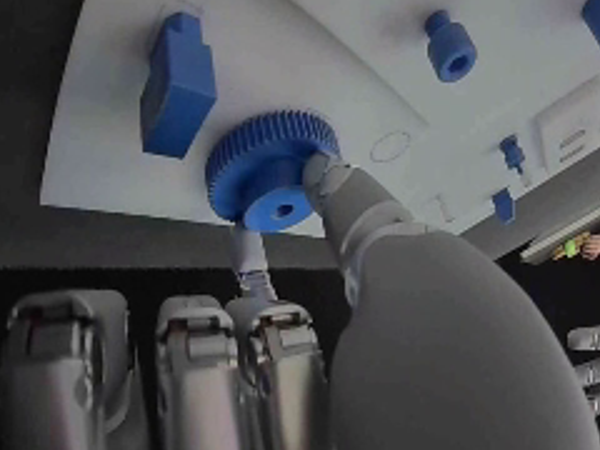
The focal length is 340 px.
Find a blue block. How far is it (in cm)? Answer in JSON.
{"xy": [176, 81], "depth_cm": 6.3}
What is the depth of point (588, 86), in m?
0.17
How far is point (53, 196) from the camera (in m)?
0.10
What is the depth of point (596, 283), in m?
2.11
